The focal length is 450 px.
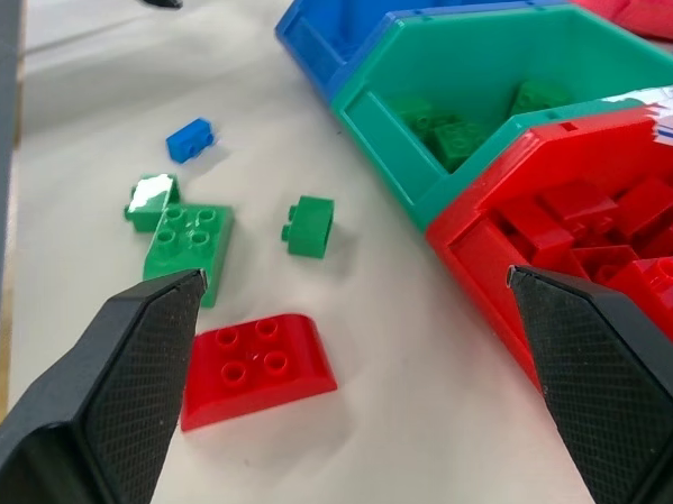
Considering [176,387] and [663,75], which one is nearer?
[176,387]

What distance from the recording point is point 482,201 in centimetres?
19.5

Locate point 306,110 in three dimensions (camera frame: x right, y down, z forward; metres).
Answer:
(-0.023, -0.109, 0.343)

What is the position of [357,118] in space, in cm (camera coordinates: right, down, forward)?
(1.3, -8.0, 26.8)

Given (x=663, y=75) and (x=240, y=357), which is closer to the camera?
(x=240, y=357)

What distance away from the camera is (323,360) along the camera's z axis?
7.15 inches

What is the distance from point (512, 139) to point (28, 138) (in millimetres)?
307

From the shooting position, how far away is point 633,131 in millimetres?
204

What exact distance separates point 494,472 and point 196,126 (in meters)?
0.254

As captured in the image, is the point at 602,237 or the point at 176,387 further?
the point at 602,237

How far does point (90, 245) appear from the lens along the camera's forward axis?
0.781ft

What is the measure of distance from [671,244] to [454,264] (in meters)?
0.104

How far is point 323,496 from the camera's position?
0.158 m

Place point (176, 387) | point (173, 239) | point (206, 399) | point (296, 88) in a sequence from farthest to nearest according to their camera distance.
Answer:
point (296, 88) → point (173, 239) → point (206, 399) → point (176, 387)

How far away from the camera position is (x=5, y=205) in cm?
24.6

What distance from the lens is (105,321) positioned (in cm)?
7.0

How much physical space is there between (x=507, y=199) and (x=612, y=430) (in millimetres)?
148

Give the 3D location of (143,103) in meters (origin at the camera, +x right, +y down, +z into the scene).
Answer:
(-0.146, -0.113, 0.337)

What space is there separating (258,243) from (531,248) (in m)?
0.138

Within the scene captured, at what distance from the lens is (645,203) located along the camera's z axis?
0.716ft

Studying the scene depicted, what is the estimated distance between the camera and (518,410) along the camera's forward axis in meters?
0.182

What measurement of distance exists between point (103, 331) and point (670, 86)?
27.9 centimetres

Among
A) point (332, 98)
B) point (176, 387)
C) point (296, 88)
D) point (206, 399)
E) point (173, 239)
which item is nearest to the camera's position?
point (176, 387)
